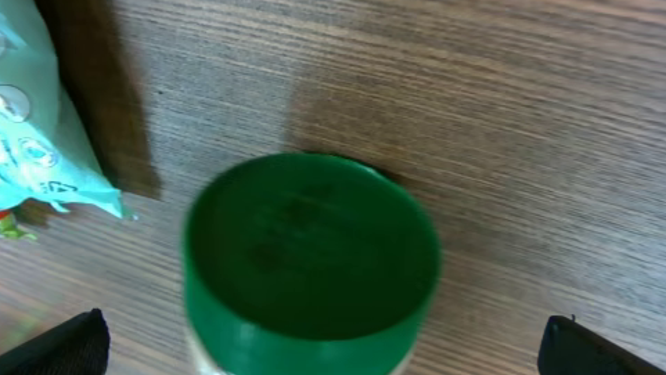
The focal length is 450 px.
which is deeper the point at [493, 346] or the point at [450, 111] -> The point at [493, 346] is farther.
Could you estimate how far the point at [434, 82] is from the camera? No need to be exact. -> The depth is 12 cm.
What's the distance from my viewpoint to the point at [421, 98]? No need to be exact. -> It's about 12 cm away.
i need the depth for the point at [143, 26]
No need to be exact. -> I'd say 13 cm.
How far off is the point at [308, 274] from whoever took this picture? No need to be exact. -> It's 10 cm away.
